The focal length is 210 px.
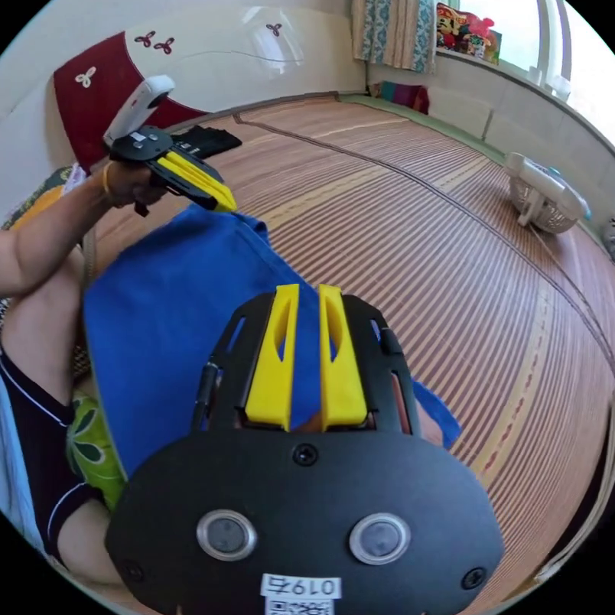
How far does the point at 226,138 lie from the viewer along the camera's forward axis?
2.417 feet

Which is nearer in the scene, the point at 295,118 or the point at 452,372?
the point at 452,372

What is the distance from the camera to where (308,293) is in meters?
0.322

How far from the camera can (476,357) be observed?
0.893ft

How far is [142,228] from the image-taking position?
460 mm

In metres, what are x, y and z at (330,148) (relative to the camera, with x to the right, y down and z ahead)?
(0.091, -0.585, 0.657)

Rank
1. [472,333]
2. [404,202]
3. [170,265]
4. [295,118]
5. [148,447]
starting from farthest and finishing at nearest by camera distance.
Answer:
[295,118], [404,202], [170,265], [472,333], [148,447]

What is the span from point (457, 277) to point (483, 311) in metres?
0.083

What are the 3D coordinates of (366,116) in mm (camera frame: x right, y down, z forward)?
(373, -1166, 966)

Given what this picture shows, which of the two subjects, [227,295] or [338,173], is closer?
[227,295]

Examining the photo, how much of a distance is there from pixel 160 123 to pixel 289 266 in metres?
1.336

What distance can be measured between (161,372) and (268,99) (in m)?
1.703

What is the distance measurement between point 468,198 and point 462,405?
1.994 feet

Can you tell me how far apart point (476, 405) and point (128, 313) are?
1.990 ft

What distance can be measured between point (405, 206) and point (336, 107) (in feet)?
4.353

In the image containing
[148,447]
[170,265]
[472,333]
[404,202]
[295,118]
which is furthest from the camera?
[295,118]

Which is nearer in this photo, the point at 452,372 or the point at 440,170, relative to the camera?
the point at 452,372

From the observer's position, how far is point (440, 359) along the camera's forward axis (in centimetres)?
27.8

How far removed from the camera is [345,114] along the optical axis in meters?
0.983

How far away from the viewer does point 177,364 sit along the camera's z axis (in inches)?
11.12

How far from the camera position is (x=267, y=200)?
46.2 centimetres

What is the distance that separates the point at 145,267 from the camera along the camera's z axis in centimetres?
36.3

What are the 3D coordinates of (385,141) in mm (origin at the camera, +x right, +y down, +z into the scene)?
(345, -702, 713)
